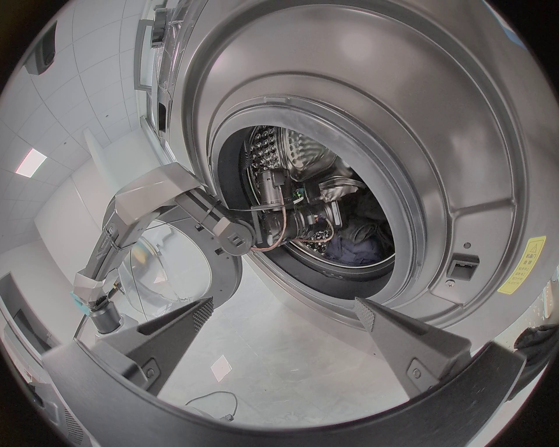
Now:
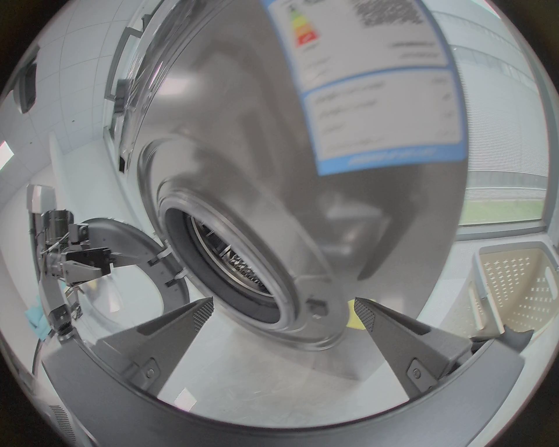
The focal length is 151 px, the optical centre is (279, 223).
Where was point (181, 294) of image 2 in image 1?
[233, 263]
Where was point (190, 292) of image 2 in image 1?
[243, 262]
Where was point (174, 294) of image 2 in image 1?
[225, 263]
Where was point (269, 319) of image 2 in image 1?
[344, 294]
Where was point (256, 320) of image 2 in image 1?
[326, 295]
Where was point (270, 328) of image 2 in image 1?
[347, 305]
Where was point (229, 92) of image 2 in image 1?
out of view
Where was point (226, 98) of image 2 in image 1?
out of view
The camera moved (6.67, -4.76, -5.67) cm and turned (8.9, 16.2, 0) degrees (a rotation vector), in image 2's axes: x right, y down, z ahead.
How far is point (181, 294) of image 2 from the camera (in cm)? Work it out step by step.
Same point in image 1: (233, 263)
Lens distortion: too large to triangulate
Depth ≈ 36.0 cm
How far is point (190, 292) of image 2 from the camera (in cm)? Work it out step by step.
Same point in image 1: (243, 262)
Lens distortion: too large to triangulate
Depth ≈ 43.3 cm
